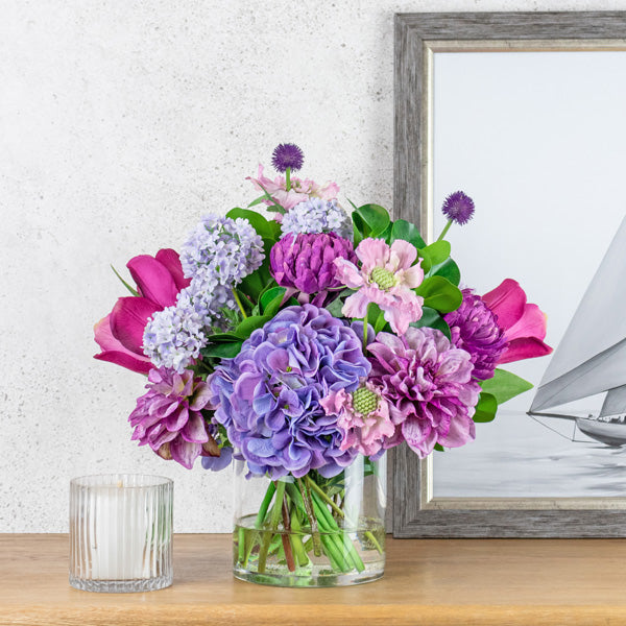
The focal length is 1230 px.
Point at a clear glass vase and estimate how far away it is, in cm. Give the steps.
Location: (311, 527)
Endpoints: (233, 538), (384, 515)
Size in pixels = √((384 - 233)² + (538 - 515)²) = 153 px
Physical size ≈ 13.7 cm
Distance = focal length · physical size / size in pixels = 1230 · 13.7 / 153 = 110.1 cm
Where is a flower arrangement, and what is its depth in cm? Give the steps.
Location: (314, 351)
Endpoints: (95, 357), (543, 329)
Size in pixels = √((543 - 95)² + (357 - 329)²) = 449 px
Physical size ≈ 38.5 cm
Distance = focal length · physical size / size in pixels = 1230 · 38.5 / 449 = 105.5 cm
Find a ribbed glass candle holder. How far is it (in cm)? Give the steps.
Location: (121, 532)
Endpoints: (119, 592), (123, 474)
Size in pixels = √((123 - 119)² + (592 - 474)²) = 118 px
Physical size ≈ 10.4 cm
Distance = focal length · physical size / size in pixels = 1230 · 10.4 / 118 = 108.4 cm
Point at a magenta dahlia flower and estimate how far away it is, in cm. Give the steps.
Location: (426, 388)
Endpoints: (402, 337), (452, 447)
Size in pixels = √((452 - 402)² + (447 - 337)²) = 121 px
Physical size ≈ 10.1 cm
Distance = focal length · physical size / size in pixels = 1230 · 10.1 / 121 = 102.7 cm
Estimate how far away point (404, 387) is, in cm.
102.1
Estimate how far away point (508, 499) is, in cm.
130.6
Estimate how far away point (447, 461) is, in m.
1.313
